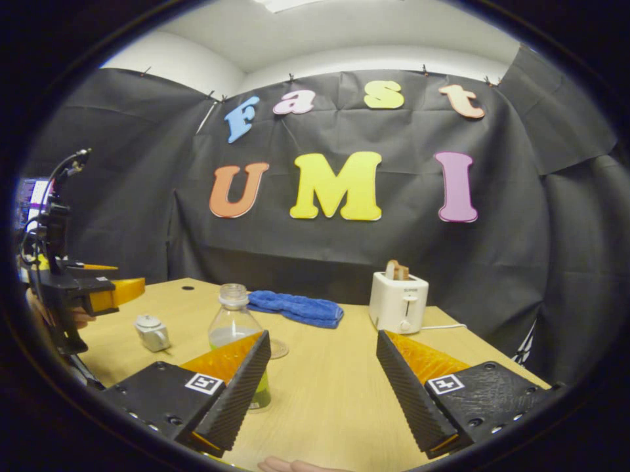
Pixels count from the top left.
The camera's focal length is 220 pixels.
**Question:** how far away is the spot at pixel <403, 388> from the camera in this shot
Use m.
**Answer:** 0.069m

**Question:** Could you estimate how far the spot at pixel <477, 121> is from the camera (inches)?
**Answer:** 23.0in

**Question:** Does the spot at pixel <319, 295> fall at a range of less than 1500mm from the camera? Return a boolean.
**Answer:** True

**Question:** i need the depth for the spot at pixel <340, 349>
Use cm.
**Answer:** 40.8cm

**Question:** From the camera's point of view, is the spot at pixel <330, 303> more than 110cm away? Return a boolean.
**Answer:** False

